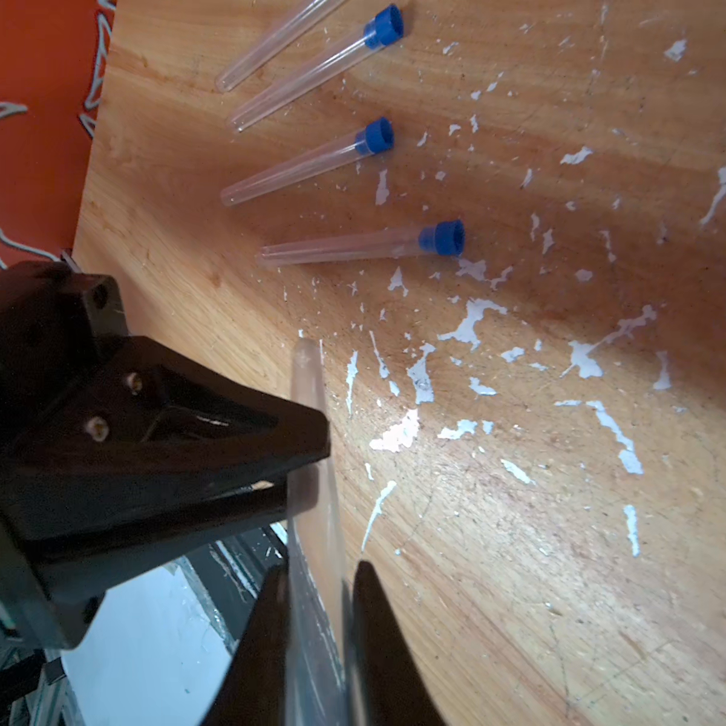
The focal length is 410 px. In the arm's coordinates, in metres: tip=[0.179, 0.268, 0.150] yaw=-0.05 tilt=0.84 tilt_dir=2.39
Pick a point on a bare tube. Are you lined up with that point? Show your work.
Bare tube: at (269, 44)
Spot straight below the gripper: (507, 474)
Offset right in the picture ≈ -0.168 m
Offset up in the picture ≈ 0.279 m
Picture right, in the arm's axes = (cos(yaw), sin(yaw)) = (cos(-0.05), sin(-0.05)) = (0.999, -0.050)
Picture up, in the arm's axes = (-sin(yaw), cos(yaw)) = (0.050, 0.999)
Move = offset right × picture right + offset up × picture up = -0.168 × (0.999, -0.050) + 0.279 × (0.050, 0.999) = (-0.154, 0.287) m
Target = tip + move = (0.179, 0.268) + (-0.154, 0.287) = (0.025, 0.555) m
Distance to move = √((-0.154)² + 0.287²) = 0.326 m
Lined up (within 0.02 m)? 0.326 ≥ 0.02, so no
